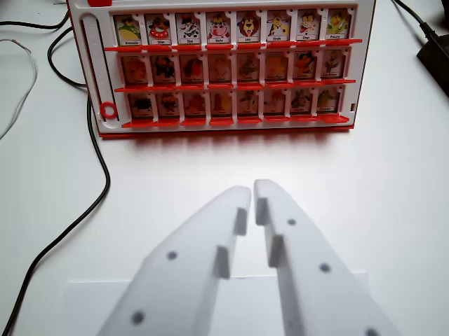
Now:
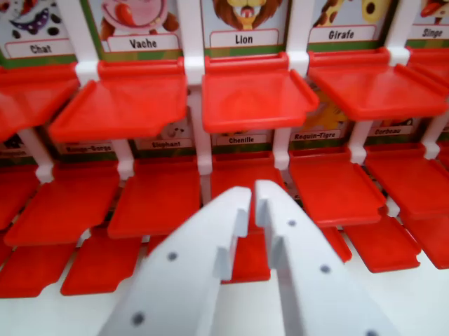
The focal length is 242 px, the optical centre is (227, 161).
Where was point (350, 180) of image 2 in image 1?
[285, 84]
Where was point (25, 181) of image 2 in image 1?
[171, 86]
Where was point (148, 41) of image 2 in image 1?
[220, 39]
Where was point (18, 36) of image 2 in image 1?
[185, 37]
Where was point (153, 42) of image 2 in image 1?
[222, 40]
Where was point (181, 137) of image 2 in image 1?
[226, 75]
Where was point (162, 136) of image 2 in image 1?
[219, 74]
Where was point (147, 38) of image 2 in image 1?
[220, 39]
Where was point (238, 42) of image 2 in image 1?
[246, 40]
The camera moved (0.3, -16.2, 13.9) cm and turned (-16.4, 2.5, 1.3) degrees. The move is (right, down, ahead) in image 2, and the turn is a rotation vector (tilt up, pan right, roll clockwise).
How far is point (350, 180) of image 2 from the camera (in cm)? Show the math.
Same point in image 1: (285, 84)
Lens distortion: small
Corrected for the turn = (285, 84) rotated by (16.4, -2.5, -1.3) degrees = (279, -3)
Disparity in y = -3 − 180 = -183 px
Pixels from centre = -3 − 161 = -164 px
Depth = (focal length × move down − pixels from centre × move ahead) / disparity = (242 × (-16.2) − (-164) × 13.9) / (-183) = (-3920.4 − (-2279.6)) / (-183) = -1640.8 / (-183) = 9.0 cm
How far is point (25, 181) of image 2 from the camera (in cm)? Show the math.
Same point in image 1: (171, 86)
Lens distortion: small
Corrected for the turn = (171, 86) rotated by (16.4, -2.5, -1.3) degrees = (148, 0)
Disparity in y = 0 − 181 = -181 px
Pixels from centre = 0 − 161 = -161 px
Depth = (focal length × move down − pixels from centre × move ahead) / disparity = (242 × (-16.2) − (-161) × 13.9) / (-181) = (-3920.4 − (-2237.9)) / (-181) = -1682.5 / (-181) = 9.3 cm
